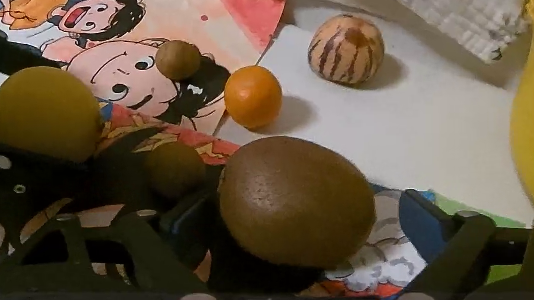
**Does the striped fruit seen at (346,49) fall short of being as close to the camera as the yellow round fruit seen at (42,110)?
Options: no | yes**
yes

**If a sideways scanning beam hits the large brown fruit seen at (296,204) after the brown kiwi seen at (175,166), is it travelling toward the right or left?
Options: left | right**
right

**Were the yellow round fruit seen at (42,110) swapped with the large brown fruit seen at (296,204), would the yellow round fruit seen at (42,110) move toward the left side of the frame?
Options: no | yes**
no

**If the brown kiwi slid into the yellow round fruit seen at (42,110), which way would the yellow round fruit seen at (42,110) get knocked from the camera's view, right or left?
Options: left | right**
left

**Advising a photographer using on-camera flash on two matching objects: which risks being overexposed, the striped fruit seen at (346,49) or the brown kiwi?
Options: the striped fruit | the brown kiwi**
the brown kiwi

